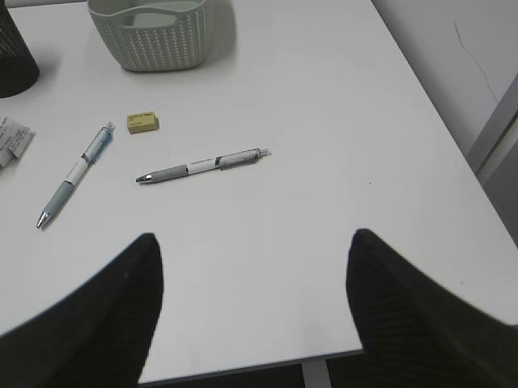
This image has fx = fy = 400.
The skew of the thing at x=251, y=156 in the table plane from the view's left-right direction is 16 degrees.
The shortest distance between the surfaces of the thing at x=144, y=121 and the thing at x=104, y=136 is 0.016 meters.
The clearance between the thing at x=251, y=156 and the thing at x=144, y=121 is 0.069 meters.
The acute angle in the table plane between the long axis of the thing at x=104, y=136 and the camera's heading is 18 degrees.
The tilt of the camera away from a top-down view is 35 degrees.
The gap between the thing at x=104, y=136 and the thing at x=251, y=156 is 0.057 meters.
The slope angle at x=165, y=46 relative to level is 80 degrees.
